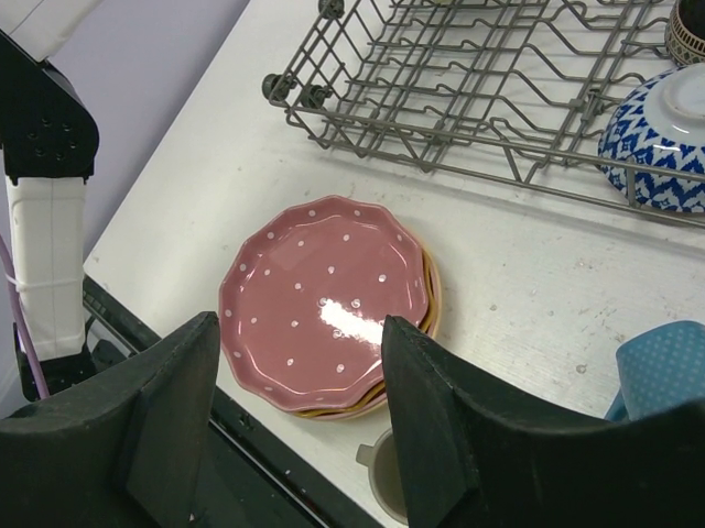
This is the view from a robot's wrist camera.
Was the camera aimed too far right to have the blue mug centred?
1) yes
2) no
2)
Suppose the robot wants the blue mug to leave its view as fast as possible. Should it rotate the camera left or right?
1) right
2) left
2)
